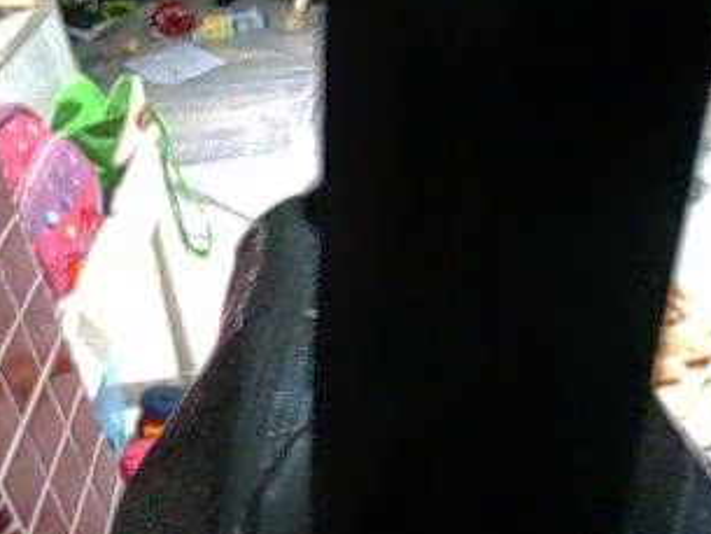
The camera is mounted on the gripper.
Operator: What is the distance between the camera and point column 488, row 283?
A. 3.1 centimetres
B. 5.6 centimetres
Robot: B
Operator: What is the distance between the camera and point column 604, row 234?
A. 5.5 centimetres
B. 10.3 centimetres
Robot: A
Operator: What is the distance between the camera and point column 75, row 129?
A. 103.0 centimetres
B. 183.6 centimetres
Robot: A
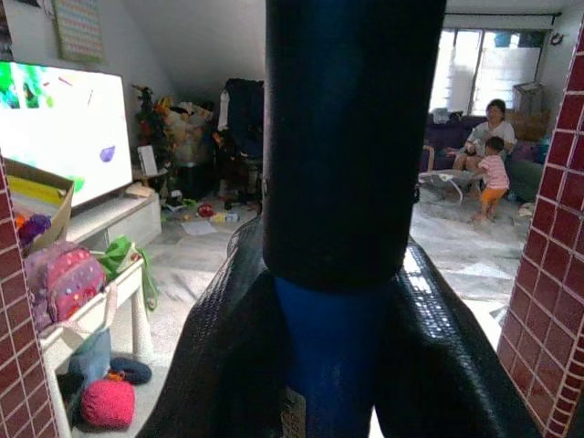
Operator: What is the distance between the camera and point column 28, row 361?
A. 71.3 centimetres
B. 315.0 centimetres
C. 33.9 centimetres
D. 149.9 centimetres
Robot: A
Operator: What is the distance between the camera and point column 129, row 295?
A. 270.9 centimetres
B. 115.0 centimetres
C. 176.5 centimetres
Robot: B
Operator: What is the distance between the camera and point column 374, row 359?
A. 3.1 centimetres
B. 6.5 centimetres
Robot: B
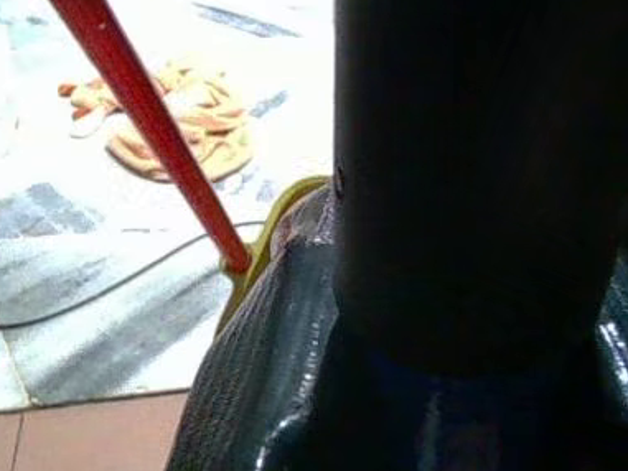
Operator: What is the distance between the camera and point column 238, row 122?
A. 94.4 centimetres
B. 137.1 centimetres
Robot: B
Operator: What is the distance between the camera and point column 144, row 211?
A. 202.0 centimetres
B. 121.1 centimetres
Robot: B
Operator: What is the distance between the camera and point column 239, row 177?
A. 217.2 centimetres
B. 128.8 centimetres
Robot: B
